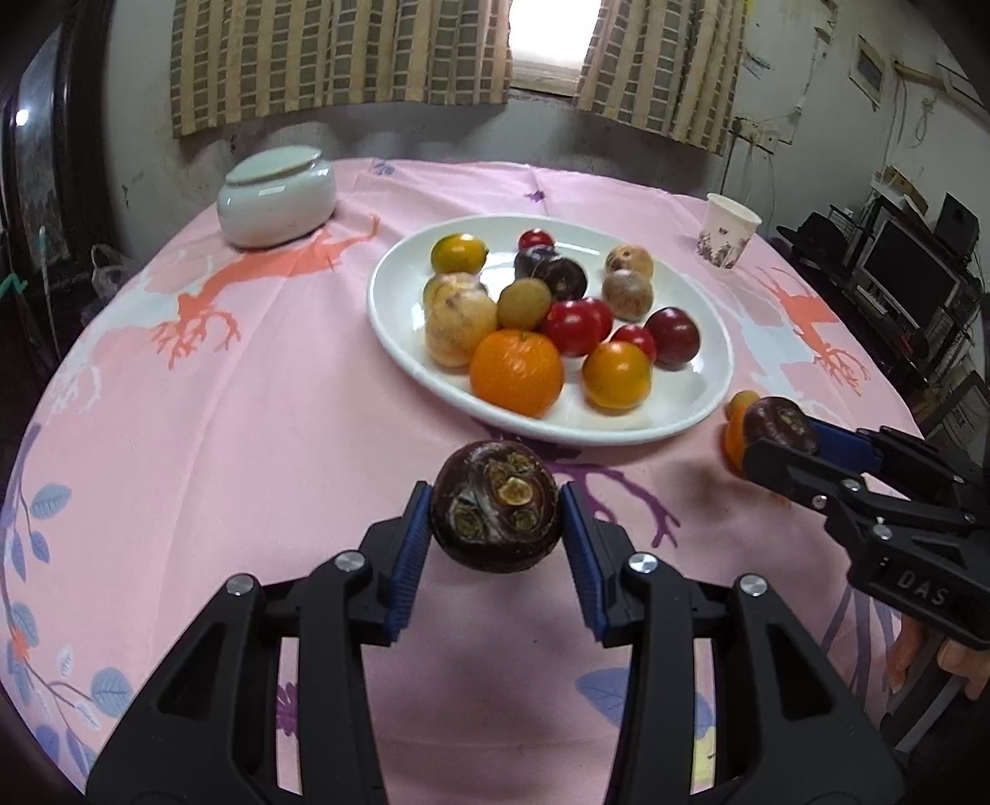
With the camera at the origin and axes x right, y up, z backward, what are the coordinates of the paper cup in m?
(0.264, 0.188, -0.337)
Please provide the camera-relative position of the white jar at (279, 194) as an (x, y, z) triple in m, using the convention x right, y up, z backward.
(-0.207, 0.191, -0.287)
